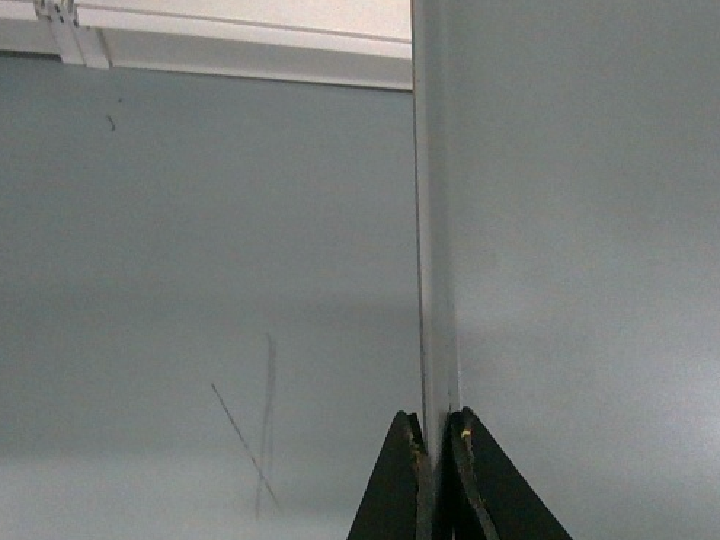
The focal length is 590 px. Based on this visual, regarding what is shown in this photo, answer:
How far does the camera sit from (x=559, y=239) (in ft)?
0.382

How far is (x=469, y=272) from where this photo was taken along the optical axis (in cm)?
11.3

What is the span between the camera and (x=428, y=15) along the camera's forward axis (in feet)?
0.418

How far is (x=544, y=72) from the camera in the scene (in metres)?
0.128

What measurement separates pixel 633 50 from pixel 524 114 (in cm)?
3.2

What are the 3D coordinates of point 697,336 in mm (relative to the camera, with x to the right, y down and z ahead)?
(67, 13, 113)

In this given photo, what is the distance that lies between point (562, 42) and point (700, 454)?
0.296 ft

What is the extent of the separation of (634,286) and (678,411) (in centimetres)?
2.5

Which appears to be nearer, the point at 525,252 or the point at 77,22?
the point at 525,252

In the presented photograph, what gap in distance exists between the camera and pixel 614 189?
0.122 m

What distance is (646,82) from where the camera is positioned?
13.1cm

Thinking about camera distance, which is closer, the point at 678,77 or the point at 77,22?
the point at 678,77

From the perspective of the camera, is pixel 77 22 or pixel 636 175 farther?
pixel 77 22

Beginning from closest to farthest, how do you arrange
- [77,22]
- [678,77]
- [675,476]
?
[675,476]
[678,77]
[77,22]

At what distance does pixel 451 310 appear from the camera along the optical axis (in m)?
0.108

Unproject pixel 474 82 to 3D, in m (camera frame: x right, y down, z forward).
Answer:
(0.025, -0.040, 0.127)

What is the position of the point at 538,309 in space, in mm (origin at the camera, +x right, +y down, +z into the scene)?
(34, 7, 109)

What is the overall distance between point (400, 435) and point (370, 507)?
1.5 centimetres

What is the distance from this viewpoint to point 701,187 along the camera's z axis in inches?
4.88

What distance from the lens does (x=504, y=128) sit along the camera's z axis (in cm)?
12.4

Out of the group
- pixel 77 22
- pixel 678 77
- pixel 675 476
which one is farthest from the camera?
pixel 77 22
